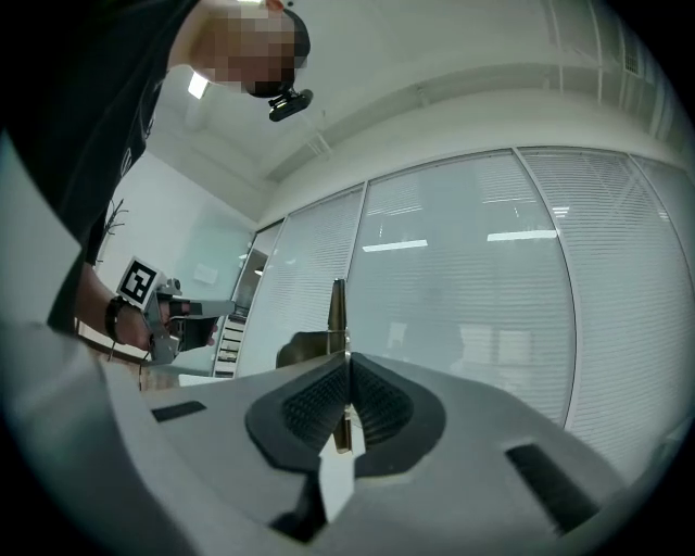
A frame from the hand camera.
Operator: how far away is point 442,321 from the camera in this shot
I need it in metres. Return JSON.
Robot: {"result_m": 0.617}
Operator: Along the camera's optical axis, how much farther is point 340,147 than point 452,211 in metres? Return JSON.
Robot: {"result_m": 1.238}
Operator: From the camera, how far is point 422,254 in metres? Return JSON.
Robot: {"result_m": 0.787}
Operator: What distance is point 290,171 from the camera at in metres? Return JSON.
Robot: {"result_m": 2.742}
Operator: Camera distance of point 249,278 in metres? Return JSON.
Robot: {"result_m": 2.438}
